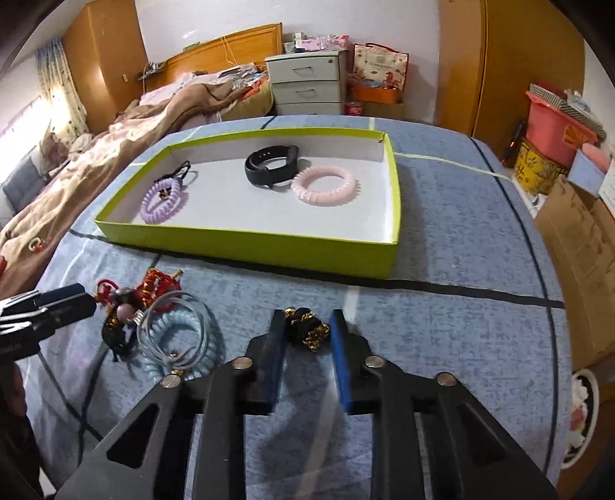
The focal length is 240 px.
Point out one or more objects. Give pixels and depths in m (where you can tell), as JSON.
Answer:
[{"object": "matt black rubbery wristband", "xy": [269, 165]}, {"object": "shallow cardboard box", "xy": [246, 246], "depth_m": 0.137}, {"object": "mottled blue woven cloth", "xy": [442, 331], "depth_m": 0.111}]

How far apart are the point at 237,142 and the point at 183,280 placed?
0.564 ft

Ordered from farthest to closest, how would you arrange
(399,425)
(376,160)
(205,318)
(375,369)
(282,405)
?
(376,160) → (205,318) → (282,405) → (375,369) → (399,425)

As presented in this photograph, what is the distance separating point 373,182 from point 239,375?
0.606 feet

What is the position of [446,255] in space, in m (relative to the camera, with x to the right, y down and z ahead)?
(0.096, -0.002, 0.142)

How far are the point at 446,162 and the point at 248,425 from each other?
29.0cm

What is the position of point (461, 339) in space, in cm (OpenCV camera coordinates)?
(8.7, 4.5, 10.6)

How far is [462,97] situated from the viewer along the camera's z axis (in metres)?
0.69

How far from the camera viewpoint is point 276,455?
83 mm

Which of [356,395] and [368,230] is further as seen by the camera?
[368,230]

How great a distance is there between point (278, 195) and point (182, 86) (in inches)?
71.07

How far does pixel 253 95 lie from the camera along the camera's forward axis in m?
1.00

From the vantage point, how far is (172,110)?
2.048ft

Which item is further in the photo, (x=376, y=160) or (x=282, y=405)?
(x=376, y=160)

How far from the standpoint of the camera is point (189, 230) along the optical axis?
0.450 ft

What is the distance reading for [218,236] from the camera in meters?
0.14

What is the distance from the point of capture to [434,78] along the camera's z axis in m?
1.06

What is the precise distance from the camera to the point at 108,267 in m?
0.17
